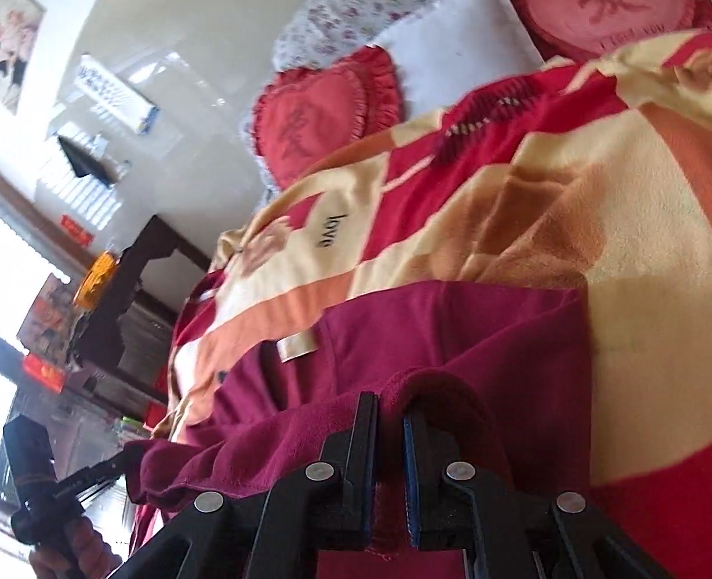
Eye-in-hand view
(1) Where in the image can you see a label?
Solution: (297,349)
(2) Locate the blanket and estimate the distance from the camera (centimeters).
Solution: (679,268), 13 cm
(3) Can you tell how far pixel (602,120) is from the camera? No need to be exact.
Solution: 21 cm
